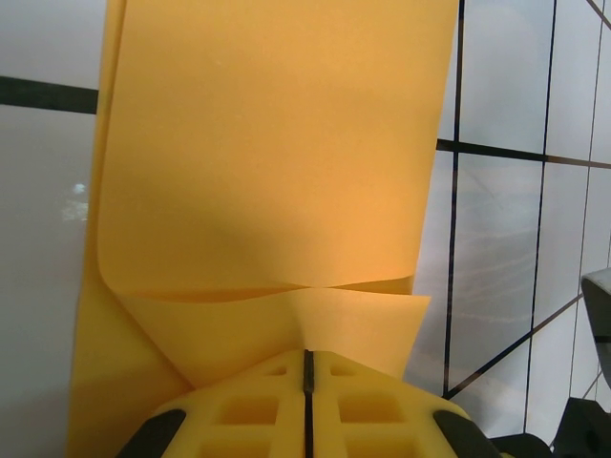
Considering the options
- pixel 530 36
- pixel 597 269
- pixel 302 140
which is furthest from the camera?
pixel 597 269

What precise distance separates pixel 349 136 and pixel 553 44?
17.2 cm

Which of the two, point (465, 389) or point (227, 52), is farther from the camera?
point (465, 389)

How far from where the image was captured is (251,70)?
0.079 metres

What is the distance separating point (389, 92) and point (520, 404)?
8.03 inches

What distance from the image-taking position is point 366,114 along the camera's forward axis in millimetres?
105

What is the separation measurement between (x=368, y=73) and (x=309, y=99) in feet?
0.079

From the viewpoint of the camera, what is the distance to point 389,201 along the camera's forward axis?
0.115 meters

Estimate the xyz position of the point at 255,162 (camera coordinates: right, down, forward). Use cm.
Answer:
(-1.0, -1.5, 8.2)

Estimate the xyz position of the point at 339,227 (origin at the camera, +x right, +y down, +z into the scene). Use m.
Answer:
(0.010, -0.001, 0.102)

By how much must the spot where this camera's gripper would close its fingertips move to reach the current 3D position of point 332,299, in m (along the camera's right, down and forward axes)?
(0.006, -0.016, 0.007)

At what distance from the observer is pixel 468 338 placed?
0.162 m

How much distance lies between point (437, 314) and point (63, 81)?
0.133 meters

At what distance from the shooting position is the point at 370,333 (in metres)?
0.114

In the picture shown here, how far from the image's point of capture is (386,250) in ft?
0.382

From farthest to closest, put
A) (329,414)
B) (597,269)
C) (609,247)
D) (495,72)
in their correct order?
(609,247) > (597,269) > (495,72) > (329,414)

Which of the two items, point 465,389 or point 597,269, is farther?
point 597,269

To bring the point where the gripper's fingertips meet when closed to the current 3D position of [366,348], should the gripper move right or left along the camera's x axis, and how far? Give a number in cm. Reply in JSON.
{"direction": "right", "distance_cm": 1.7}

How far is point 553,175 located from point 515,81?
0.078 m

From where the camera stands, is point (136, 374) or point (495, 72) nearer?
point (136, 374)

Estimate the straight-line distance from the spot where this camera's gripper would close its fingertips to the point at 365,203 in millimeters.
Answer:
47

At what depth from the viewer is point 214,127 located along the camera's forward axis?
75mm

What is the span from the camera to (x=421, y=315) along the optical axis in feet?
0.439

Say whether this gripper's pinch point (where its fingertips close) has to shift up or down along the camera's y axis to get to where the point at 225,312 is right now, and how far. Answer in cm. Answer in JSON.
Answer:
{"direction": "up", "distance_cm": 1.7}

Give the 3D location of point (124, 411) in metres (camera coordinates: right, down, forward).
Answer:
(-0.033, 0.033, 0.069)

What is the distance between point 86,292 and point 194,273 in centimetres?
1.9

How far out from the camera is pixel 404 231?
0.400 ft
